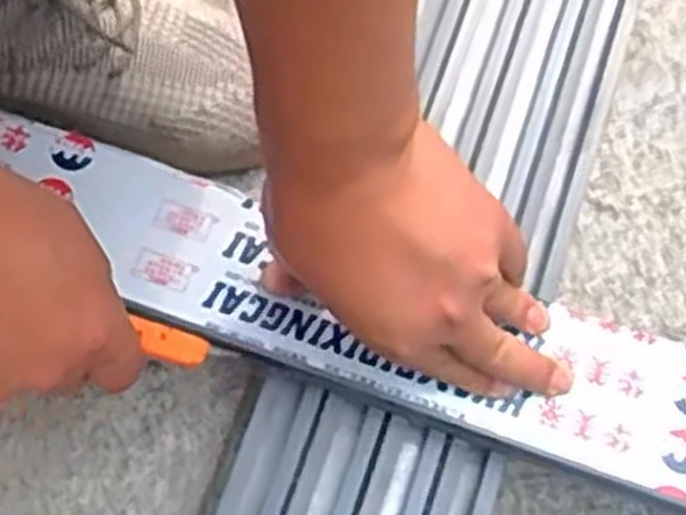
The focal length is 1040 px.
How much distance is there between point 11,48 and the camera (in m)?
0.572

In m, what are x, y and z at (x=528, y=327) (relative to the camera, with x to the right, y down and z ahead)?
(0.096, 0.037, 0.553)

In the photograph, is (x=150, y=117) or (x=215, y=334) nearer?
(x=215, y=334)

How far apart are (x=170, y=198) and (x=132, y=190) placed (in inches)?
0.86

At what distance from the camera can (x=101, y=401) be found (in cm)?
62.0

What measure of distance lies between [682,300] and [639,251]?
40mm

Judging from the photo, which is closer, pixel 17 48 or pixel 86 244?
pixel 86 244

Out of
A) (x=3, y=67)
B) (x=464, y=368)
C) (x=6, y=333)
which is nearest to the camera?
(x=6, y=333)

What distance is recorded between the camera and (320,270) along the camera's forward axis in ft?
1.494

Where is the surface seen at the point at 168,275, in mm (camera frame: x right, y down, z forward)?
(-93, 10, 548)

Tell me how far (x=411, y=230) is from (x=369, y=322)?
1.84 inches

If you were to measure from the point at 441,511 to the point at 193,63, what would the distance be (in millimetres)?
297

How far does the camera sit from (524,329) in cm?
55.3

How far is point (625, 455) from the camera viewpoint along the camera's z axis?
21.43 inches

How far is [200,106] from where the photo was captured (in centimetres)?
62.8

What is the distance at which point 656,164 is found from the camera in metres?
0.704

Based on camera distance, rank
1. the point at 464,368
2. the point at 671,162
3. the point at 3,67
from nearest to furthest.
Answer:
1. the point at 464,368
2. the point at 3,67
3. the point at 671,162

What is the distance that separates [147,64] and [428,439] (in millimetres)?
269

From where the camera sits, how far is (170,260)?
55.0 cm

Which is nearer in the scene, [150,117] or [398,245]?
[398,245]

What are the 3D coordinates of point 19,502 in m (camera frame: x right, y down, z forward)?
(-0.187, 0.141, 0.591)

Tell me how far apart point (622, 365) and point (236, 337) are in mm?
203

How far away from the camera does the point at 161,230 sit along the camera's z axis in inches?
21.90
